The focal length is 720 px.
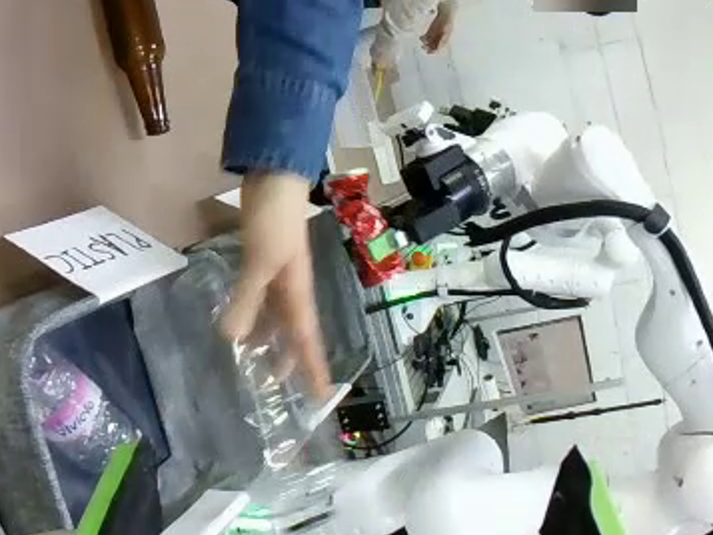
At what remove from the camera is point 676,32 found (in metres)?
2.629

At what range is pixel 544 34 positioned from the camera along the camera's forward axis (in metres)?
2.749

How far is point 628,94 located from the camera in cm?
271.3

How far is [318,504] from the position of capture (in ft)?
2.897

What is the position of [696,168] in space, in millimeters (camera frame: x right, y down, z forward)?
(1370, -402, 2692)

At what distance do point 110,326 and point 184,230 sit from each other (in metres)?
0.192

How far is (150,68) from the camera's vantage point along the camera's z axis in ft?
2.277

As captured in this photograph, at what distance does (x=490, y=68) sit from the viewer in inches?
111.20

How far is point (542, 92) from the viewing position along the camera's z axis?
279.2cm

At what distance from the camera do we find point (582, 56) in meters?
2.730

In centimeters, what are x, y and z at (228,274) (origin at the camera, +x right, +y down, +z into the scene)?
(-12.1, 0.6, 68.3)

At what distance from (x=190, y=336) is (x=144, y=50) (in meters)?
0.291

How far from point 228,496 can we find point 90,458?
13.2 centimetres

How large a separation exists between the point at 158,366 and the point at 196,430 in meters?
0.075

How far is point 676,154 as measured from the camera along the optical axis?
2.703 m

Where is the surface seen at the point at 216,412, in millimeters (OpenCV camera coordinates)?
(-135, 141, 686)
